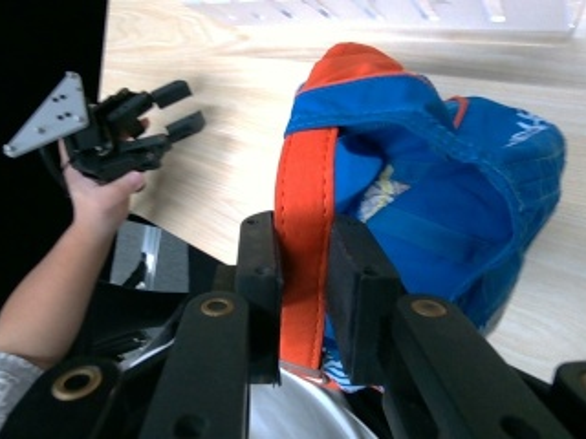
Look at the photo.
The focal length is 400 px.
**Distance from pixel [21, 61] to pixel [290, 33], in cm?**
103.0 cm

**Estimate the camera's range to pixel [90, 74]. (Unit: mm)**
1182 mm

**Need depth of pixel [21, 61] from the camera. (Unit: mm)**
1034 mm

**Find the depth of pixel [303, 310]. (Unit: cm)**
11.2 cm

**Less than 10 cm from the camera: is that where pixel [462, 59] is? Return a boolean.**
false

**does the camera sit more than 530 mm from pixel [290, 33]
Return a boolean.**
false

